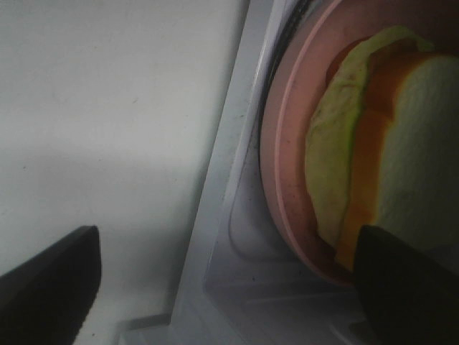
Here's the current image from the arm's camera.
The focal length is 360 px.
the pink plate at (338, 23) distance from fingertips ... 6 in
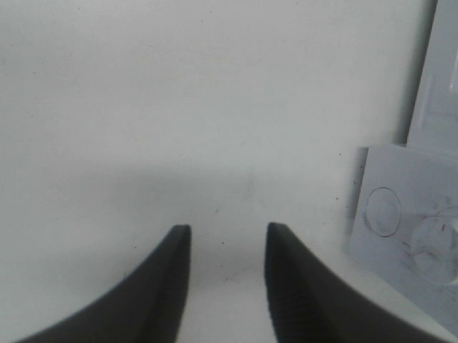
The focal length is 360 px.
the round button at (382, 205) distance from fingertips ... 7 in
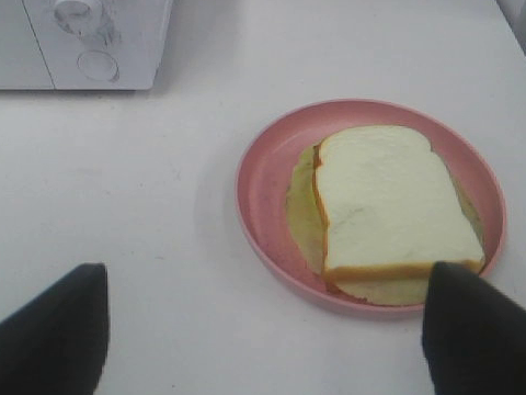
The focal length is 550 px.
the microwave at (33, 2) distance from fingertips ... 16 in
